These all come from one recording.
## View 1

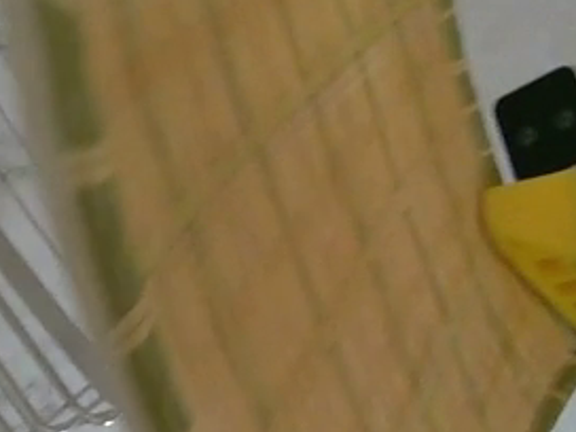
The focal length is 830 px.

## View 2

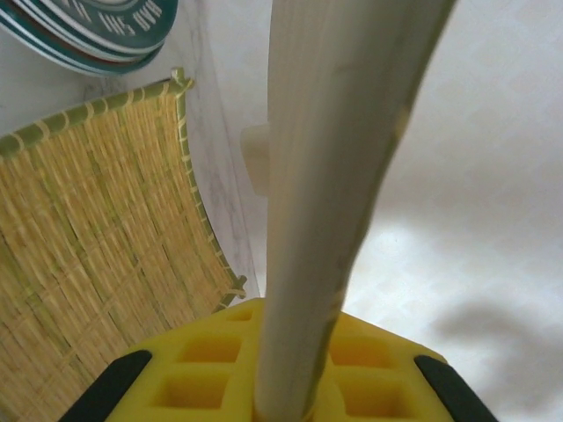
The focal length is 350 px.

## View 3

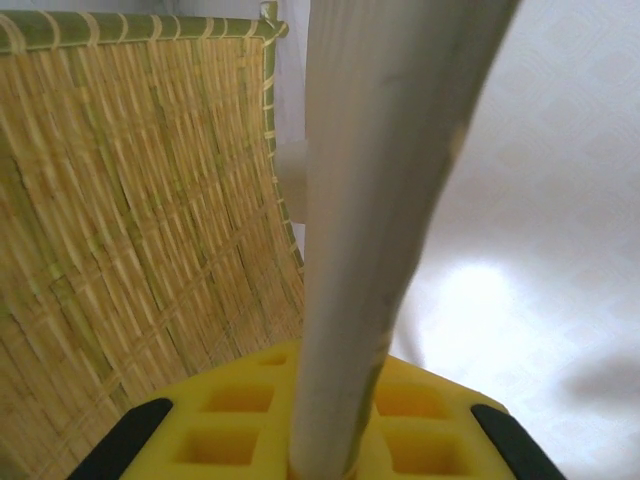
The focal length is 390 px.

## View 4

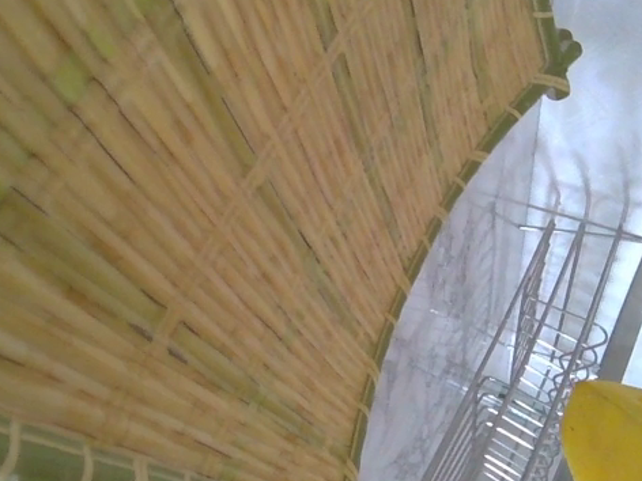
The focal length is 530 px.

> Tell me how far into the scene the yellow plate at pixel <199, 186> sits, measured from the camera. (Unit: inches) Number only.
4
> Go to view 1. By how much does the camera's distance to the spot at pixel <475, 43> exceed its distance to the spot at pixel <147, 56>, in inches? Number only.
23
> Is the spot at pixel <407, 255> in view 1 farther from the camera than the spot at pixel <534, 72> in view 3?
no
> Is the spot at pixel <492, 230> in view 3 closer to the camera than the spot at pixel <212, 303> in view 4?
no
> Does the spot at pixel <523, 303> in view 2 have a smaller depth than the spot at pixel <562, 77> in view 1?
no
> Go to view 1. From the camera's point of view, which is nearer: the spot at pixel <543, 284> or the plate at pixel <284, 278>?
plate at pixel <284, 278>
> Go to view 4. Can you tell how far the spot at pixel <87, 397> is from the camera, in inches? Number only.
3
